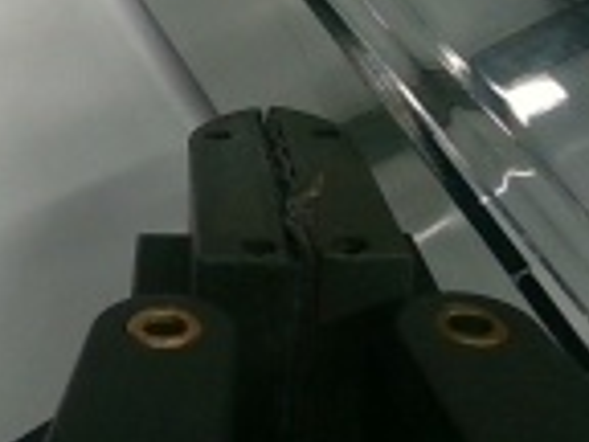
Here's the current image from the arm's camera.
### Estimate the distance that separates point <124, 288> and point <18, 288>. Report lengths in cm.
around 1.5 centimeters

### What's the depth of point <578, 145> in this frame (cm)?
around 15.1 centimeters

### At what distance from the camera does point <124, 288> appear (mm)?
around 121 millimeters

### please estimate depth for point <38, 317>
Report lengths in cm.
around 11.8 centimeters

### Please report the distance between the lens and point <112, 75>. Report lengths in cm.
around 13.3 centimeters

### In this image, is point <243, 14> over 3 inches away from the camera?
yes

